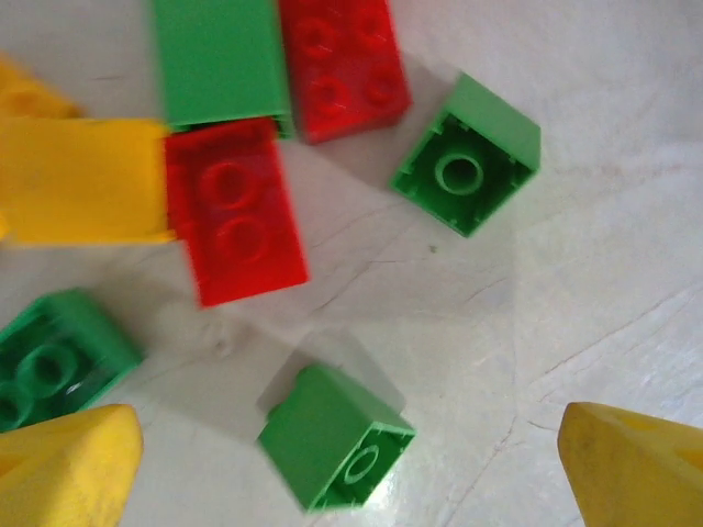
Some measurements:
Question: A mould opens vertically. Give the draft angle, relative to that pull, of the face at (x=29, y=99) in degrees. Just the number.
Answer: 78

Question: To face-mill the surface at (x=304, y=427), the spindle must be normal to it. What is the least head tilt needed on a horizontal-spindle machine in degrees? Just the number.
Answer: 44

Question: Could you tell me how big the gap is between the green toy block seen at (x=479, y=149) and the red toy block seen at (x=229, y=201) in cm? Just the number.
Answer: 3.3

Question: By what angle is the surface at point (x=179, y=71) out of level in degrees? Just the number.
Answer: 1

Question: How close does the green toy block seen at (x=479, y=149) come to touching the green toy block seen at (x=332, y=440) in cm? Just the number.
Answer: 5.7

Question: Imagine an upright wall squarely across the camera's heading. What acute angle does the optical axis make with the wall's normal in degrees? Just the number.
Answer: 85

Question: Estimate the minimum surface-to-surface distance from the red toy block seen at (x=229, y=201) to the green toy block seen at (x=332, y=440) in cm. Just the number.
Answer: 2.8

